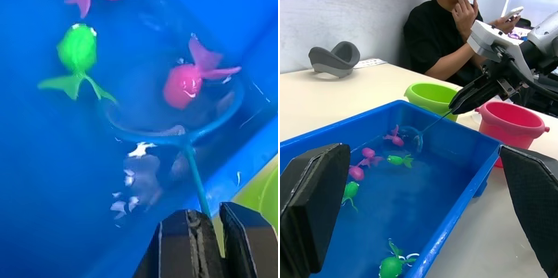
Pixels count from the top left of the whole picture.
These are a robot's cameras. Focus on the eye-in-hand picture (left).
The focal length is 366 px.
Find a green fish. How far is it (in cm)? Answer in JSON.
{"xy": [76, 51], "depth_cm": 17.1}
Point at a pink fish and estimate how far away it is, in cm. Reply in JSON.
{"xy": [188, 80], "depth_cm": 18.1}
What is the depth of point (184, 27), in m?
0.19
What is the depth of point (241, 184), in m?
0.13
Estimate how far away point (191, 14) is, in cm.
18.7
